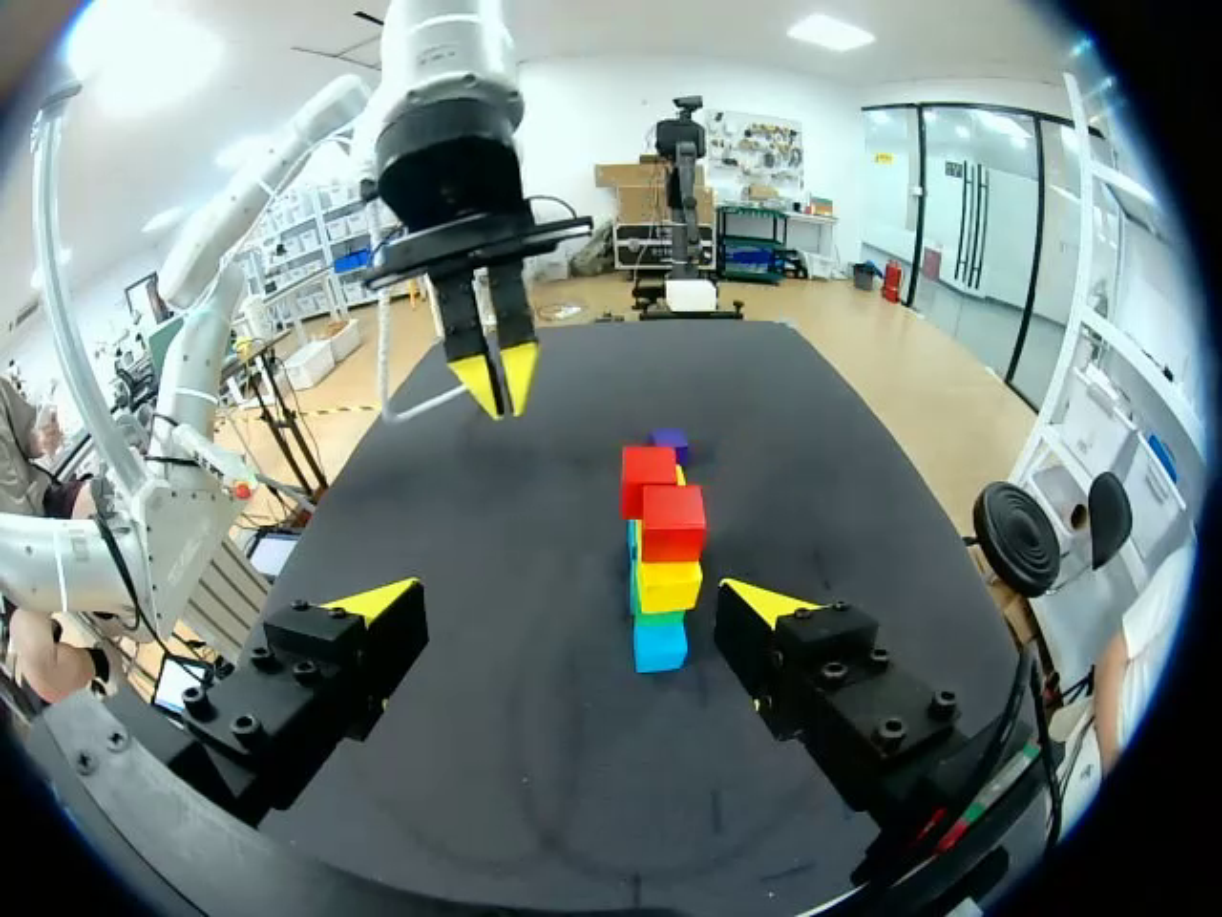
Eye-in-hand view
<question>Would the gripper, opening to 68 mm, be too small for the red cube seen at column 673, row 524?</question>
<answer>no</answer>
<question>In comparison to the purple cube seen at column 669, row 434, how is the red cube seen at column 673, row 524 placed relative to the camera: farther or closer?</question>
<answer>closer</answer>
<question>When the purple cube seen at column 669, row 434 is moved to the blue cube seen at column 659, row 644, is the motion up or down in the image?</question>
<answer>down</answer>
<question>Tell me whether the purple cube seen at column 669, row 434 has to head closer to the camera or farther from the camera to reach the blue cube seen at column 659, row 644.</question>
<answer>closer</answer>
